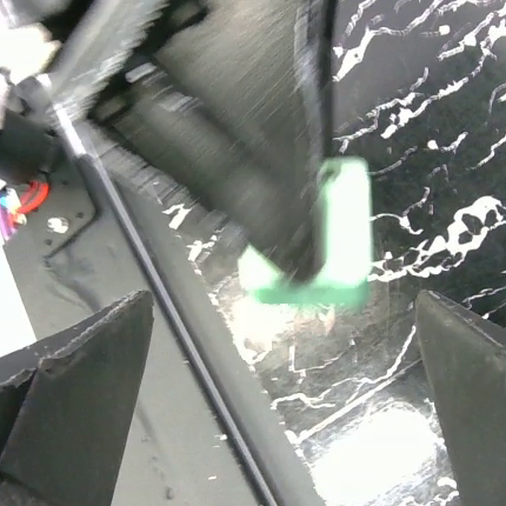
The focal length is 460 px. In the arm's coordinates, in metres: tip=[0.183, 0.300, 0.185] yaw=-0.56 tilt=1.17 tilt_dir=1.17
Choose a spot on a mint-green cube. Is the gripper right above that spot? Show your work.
Mint-green cube: pixel (337, 238)
Going straight down, the gripper lands at: (375, 338)
Error right in the image ≈ 0.022 m, after correcting for the viewing angle (in raw pixels, the point is left of the landing spot)
Error up in the image ≈ 0.016 m
Image right, in the arm's axes = (cos(yaw), sin(yaw)) = (cos(-0.56), sin(-0.56)) = (0.847, -0.531)
Image up, in the arm's axes = (-sin(yaw), cos(yaw)) = (0.531, 0.847)
Move = error right × image right + error up × image up = 0.022 × (0.847, -0.531) + 0.016 × (0.531, 0.847) = (0.027, 0.002) m
Target = tip + move = (0.183, 0.300) + (0.027, 0.002) = (0.210, 0.302) m
Distance to move = √(0.027² + 0.002²) = 0.027 m
Lined up (within 0.02 m)? 0.027 ≥ 0.02, so no
